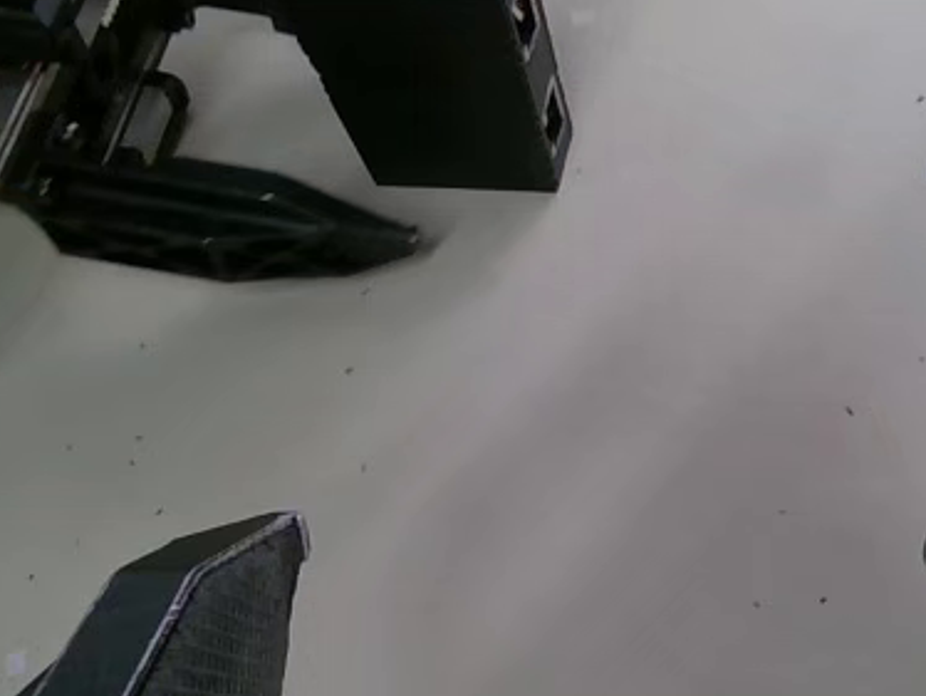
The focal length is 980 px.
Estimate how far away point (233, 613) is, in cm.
8.2
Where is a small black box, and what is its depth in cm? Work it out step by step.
Position in the image: (419, 23)
Endpoints: (309, 59), (554, 52)
Apparent size = √((554 - 309)² + (59 - 52)²) = 245 px
True size ≈ 4.7 cm
Distance = focal length × true size / apparent size = 980 × 4.7 / 245 = 18.8 cm
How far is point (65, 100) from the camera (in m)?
0.187
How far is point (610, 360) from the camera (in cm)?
18.8
